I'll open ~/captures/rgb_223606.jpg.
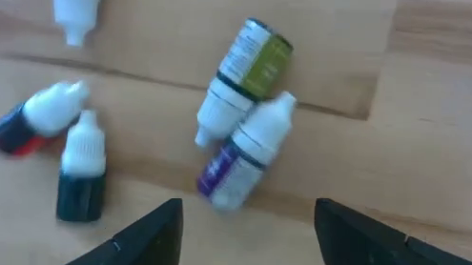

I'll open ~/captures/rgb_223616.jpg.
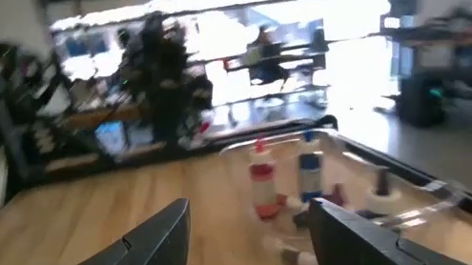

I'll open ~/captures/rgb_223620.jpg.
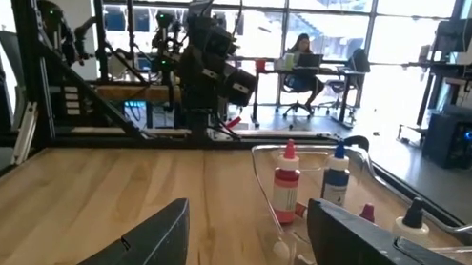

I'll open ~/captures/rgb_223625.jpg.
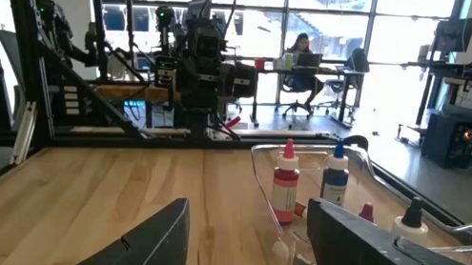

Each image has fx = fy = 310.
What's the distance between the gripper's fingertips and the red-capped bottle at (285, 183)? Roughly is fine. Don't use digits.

three hundred twenty-two millimetres

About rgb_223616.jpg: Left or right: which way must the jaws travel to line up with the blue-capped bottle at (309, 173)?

right

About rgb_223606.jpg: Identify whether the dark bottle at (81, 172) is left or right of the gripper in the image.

left

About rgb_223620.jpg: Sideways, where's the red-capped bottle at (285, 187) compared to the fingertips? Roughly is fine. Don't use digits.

sixty-nine millimetres right

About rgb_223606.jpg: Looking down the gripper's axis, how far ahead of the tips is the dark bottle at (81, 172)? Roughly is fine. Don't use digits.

twenty-five millimetres

